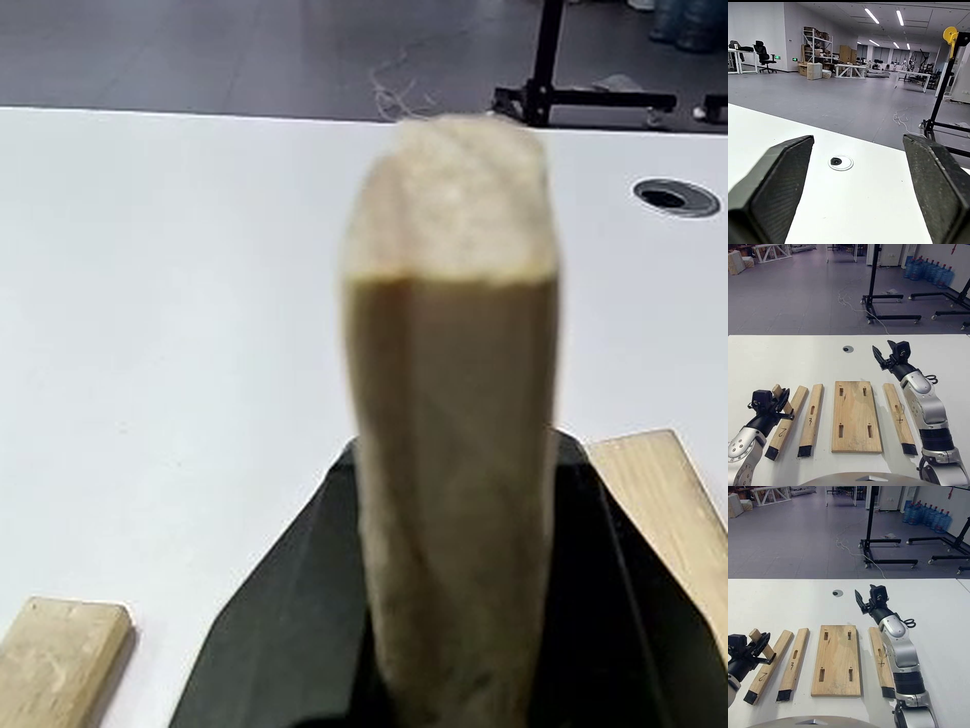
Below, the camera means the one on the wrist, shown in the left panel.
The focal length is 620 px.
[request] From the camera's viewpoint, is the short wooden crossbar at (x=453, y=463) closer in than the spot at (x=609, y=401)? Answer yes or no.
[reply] Yes
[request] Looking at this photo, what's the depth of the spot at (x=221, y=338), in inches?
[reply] I'd say 11.1 in.
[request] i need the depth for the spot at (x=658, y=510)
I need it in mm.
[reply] Roughly 174 mm from the viewpoint.
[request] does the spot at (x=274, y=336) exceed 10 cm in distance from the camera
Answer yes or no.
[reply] Yes
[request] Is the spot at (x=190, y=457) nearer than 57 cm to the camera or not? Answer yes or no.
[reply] Yes
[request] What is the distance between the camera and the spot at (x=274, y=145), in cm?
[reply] Close to 45.4 cm.
